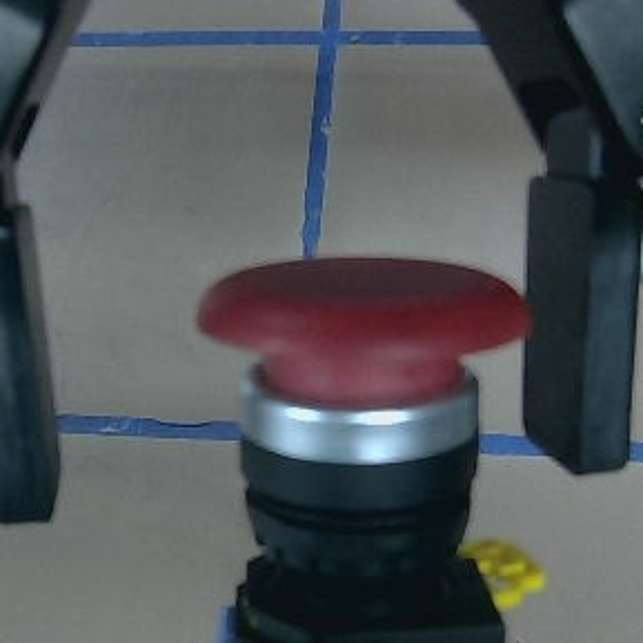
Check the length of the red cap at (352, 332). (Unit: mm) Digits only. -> 40
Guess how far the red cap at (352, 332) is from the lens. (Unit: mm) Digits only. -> 121
